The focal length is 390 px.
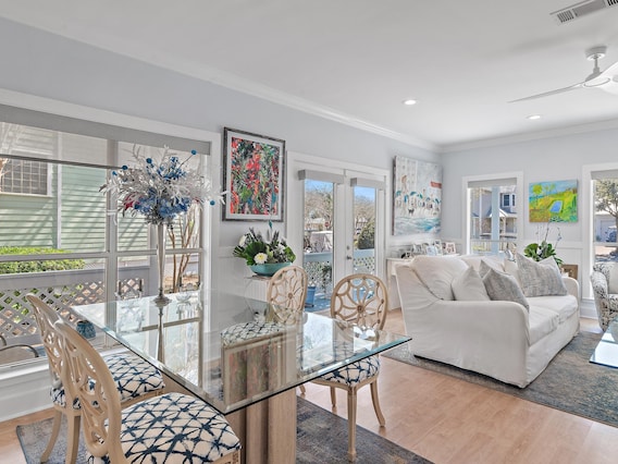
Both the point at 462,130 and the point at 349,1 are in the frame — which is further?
the point at 462,130

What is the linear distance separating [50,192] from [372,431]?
8.85 feet

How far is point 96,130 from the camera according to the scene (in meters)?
2.89

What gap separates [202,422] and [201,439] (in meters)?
0.09

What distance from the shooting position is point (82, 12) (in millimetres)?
2543

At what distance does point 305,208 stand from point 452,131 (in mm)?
2595

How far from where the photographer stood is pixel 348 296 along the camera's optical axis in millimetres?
2516

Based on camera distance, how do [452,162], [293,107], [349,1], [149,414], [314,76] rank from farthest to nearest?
[452,162]
[293,107]
[314,76]
[349,1]
[149,414]

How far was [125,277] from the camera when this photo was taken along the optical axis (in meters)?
3.13

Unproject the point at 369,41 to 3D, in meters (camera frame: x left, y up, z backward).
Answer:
(-0.45, 1.40, -2.82)

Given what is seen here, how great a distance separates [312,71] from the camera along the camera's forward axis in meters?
3.40

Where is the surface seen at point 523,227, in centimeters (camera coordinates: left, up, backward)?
(-317, 7, -558)

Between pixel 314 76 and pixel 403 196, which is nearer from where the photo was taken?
pixel 314 76

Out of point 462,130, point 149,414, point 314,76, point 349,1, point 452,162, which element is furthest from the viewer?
point 452,162

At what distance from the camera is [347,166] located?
4.81m

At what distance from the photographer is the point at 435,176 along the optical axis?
6317 millimetres

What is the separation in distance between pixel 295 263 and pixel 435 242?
9.83 ft

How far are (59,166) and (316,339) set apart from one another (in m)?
2.31

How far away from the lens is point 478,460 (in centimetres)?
199

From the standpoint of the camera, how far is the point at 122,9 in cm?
250

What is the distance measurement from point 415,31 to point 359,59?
57 centimetres

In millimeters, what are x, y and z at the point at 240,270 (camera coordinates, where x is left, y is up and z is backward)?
(653, -373, -3746)

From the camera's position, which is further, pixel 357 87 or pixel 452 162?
pixel 452 162
